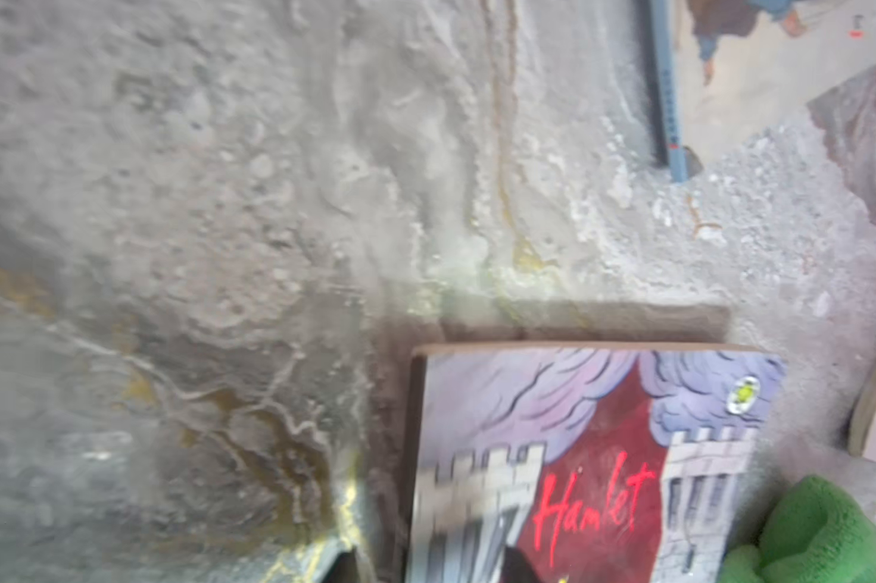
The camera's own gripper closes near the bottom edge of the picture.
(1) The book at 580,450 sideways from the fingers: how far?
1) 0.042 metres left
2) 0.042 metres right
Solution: 2) 0.042 metres right
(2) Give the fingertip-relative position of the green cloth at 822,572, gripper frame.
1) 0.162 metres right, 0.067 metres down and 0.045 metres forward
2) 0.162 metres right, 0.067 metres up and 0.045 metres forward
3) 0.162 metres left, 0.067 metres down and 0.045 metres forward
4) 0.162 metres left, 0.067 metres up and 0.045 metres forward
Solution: 1) 0.162 metres right, 0.067 metres down and 0.045 metres forward
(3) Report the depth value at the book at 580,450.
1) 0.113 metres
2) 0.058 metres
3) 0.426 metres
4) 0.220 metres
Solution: 1) 0.113 metres
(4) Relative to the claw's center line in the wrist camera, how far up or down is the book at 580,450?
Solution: 0.011 metres up
